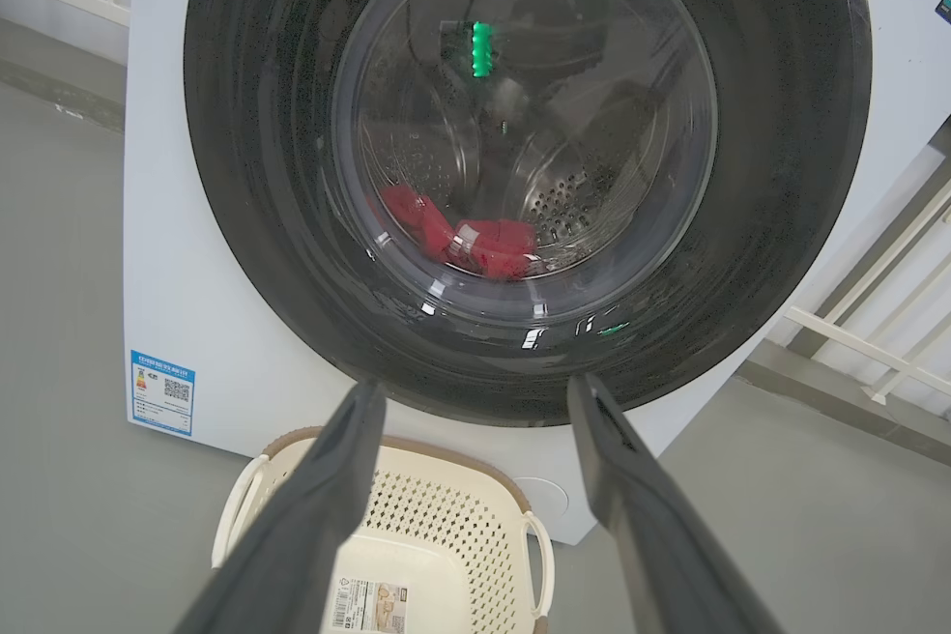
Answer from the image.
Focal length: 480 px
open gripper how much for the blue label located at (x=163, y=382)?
approx. 6.8 cm
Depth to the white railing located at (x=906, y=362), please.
approx. 131.6 cm
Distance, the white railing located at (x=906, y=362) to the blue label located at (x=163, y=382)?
approx. 175.7 cm
